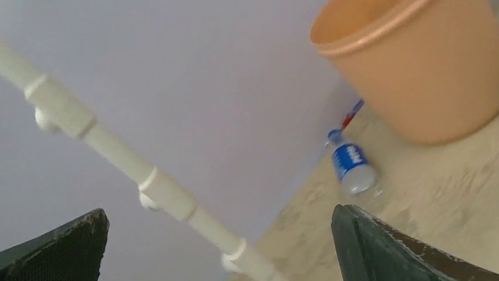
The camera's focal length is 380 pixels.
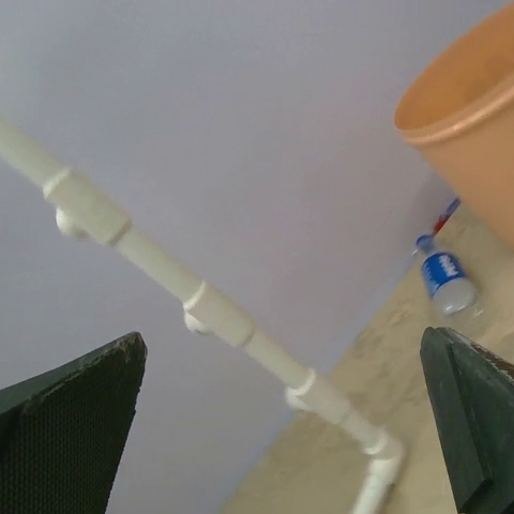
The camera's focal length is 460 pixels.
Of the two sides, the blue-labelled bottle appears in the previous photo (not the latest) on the right.
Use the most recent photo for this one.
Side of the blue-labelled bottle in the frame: right.
